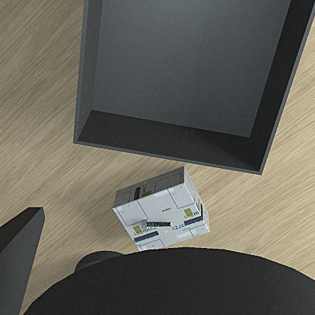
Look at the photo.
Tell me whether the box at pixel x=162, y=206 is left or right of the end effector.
Hmm, left.
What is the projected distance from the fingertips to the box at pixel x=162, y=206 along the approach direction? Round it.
Around 25 centimeters forward.
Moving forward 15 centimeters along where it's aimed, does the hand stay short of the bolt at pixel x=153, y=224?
yes
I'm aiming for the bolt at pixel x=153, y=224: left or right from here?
Going by the photo, left.
